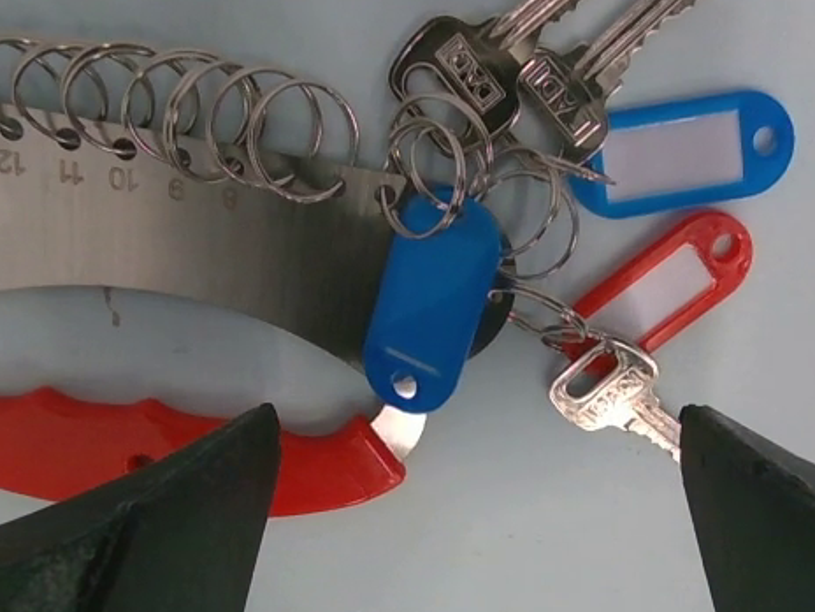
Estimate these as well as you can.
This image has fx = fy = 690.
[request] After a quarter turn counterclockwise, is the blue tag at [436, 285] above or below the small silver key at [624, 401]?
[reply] below
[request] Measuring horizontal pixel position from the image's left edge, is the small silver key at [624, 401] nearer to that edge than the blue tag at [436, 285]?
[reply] no
